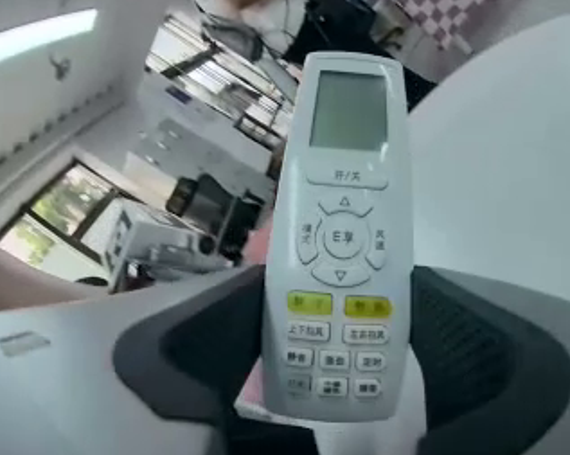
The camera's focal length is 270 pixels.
### what is distance of the white remote control seen at x=337, y=222 to the camera
Report lengths in inches.
3.8 inches

### How far back from the lens is the spot at x=121, y=72 (inches)?
124.7 inches

### Give me the range from the camera to the spot at x=484, y=4. Report lengths in inches.
41.1 inches

### How far off is the spot at x=106, y=8 from whoever took this picture (inches)?
79.4 inches

### Checking: how far is the spot at x=443, y=356 from my camera right now (inches)?
3.1 inches

### Find the distance between the spot at x=213, y=250 and the camera. Report lengths in inches.
11.0 inches

### Determine whether the spot at x=441, y=371 is positioned farther from the camera than the spot at x=428, y=234.
Nope

